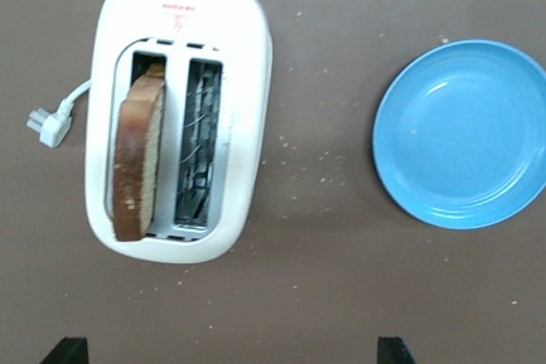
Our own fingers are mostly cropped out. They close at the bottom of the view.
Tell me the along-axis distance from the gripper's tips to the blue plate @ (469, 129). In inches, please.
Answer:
14.3 inches.
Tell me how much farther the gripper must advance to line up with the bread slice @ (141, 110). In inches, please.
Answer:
5.6 inches.
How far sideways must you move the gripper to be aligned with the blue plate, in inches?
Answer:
Right: 8.9 inches.
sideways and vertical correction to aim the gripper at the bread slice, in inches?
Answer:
Left: 2.6 inches, then up: 3.2 inches.
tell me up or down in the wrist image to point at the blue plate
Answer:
Up.
